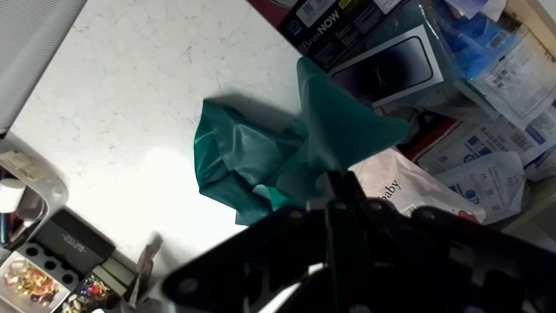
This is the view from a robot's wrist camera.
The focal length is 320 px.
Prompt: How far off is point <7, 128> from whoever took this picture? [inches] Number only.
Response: 20.0

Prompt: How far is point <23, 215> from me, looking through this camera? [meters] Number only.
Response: 0.507

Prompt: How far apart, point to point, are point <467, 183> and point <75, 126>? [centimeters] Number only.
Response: 68.7

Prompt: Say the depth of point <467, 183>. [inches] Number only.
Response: 23.7

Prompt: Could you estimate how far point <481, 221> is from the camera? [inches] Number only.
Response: 18.2

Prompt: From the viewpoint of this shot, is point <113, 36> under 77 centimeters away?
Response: yes

